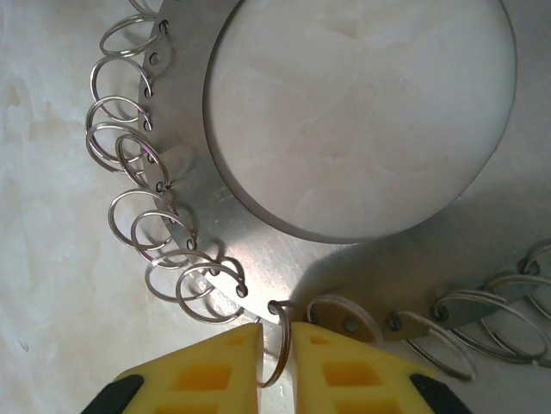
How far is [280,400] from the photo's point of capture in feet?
0.345

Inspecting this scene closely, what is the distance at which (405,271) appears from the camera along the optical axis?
0.091 metres

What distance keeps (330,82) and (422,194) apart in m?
0.041

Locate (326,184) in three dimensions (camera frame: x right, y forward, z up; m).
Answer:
(0.015, 0.099, 0.008)

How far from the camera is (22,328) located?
14.8 centimetres

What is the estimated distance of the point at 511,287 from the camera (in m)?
0.082

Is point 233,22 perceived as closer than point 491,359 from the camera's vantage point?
No

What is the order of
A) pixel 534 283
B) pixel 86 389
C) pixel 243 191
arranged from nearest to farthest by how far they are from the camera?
pixel 534 283, pixel 243 191, pixel 86 389

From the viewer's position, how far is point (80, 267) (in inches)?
5.32

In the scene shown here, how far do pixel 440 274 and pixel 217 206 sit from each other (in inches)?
2.72

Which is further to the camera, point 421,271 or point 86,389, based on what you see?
point 86,389

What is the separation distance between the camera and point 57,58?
0.456 ft

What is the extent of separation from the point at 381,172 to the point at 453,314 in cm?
4.1

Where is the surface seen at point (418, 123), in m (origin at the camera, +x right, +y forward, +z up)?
(0.038, 0.090, 0.023)

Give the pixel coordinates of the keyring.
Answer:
(242,290)

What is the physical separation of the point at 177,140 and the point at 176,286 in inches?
1.99

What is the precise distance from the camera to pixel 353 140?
96mm

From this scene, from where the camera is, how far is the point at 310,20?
100mm
